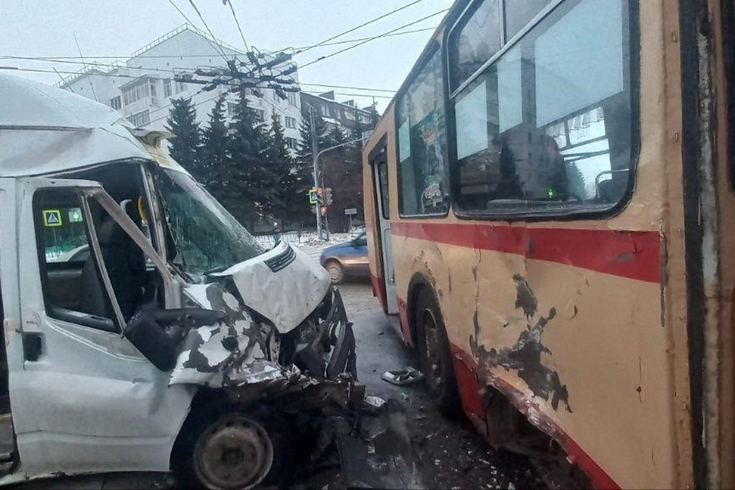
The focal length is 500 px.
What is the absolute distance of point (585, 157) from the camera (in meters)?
2.05

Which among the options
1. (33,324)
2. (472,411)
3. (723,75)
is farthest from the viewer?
(472,411)

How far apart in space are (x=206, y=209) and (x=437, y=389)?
8.16 ft

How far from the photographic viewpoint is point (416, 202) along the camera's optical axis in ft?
15.3

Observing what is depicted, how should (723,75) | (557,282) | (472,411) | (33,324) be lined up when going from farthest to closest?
(472,411) → (33,324) → (557,282) → (723,75)

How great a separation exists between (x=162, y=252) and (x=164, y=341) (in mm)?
607

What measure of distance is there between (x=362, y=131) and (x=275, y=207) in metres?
15.2

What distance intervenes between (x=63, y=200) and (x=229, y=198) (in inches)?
1331

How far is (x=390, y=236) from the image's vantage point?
6.87 meters

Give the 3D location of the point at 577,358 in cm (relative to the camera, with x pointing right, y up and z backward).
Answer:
(83, -45, -197)

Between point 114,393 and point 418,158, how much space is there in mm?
2976

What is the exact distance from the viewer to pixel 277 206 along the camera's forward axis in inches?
1542

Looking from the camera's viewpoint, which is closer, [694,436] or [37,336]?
[694,436]

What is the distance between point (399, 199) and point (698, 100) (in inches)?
154

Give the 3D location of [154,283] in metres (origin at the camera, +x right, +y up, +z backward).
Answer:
(-1.40, -0.25, -3.28)

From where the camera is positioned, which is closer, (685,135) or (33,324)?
(685,135)

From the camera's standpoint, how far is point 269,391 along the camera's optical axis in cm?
308

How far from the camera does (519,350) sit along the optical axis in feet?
8.14

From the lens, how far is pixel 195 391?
301 cm

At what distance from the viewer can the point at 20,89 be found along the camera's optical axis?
10.3 feet

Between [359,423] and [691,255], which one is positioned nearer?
[691,255]

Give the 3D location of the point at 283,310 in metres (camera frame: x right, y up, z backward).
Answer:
(-0.60, -0.46, -3.57)

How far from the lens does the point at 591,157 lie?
201 centimetres
